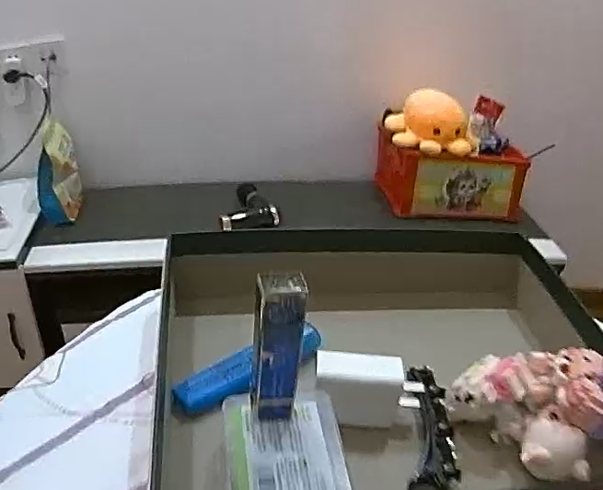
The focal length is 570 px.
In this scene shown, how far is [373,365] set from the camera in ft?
1.004

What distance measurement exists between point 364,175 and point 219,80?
0.433m

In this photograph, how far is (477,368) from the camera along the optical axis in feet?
1.036

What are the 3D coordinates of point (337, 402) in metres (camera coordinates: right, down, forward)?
(0.021, 0.085, 0.304)

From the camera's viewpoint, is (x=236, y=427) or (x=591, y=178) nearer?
(x=236, y=427)

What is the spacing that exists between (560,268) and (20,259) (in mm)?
1153

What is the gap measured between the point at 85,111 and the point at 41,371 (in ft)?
3.447

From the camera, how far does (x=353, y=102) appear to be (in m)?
1.357

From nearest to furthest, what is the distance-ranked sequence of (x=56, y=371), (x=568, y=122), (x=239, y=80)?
1. (x=56, y=371)
2. (x=239, y=80)
3. (x=568, y=122)

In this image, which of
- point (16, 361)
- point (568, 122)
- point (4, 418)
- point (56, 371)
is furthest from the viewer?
point (568, 122)

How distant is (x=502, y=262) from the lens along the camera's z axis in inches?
17.24

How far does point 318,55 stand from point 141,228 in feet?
1.890

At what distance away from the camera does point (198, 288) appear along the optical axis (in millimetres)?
402

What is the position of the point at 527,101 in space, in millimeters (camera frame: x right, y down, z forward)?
(616, -398, 1417)

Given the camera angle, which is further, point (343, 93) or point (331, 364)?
point (343, 93)

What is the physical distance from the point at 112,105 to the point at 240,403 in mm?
1133

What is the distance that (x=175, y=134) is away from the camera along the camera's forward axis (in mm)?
1321

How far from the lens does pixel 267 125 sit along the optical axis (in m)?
1.349

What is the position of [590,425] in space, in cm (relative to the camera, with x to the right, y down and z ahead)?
(16.3, 8.7, 27.1)

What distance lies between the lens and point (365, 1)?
1242mm

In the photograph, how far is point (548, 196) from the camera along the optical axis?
61.56 inches

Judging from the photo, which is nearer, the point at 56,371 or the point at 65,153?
the point at 56,371

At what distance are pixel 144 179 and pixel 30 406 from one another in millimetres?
1104
